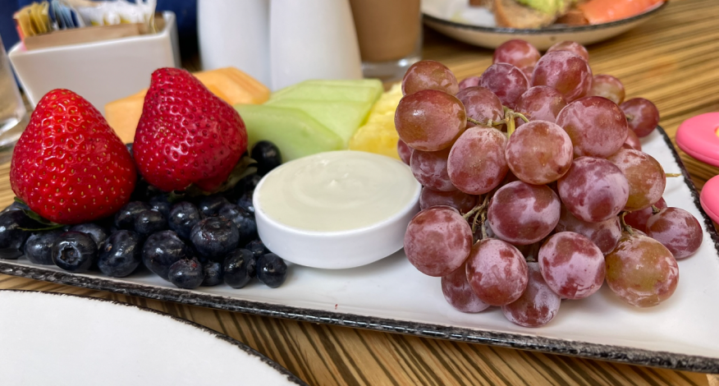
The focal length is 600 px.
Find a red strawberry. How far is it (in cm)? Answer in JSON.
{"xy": [70, 163], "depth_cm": 24.2}
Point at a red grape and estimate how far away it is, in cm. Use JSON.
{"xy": [593, 189], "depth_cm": 18.6}
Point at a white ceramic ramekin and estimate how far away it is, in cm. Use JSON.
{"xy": [335, 241], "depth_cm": 22.7}
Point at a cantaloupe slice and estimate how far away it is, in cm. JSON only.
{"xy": [210, 79], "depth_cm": 34.2}
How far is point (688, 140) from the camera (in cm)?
26.9
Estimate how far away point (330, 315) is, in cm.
20.6
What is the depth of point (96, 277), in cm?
23.0
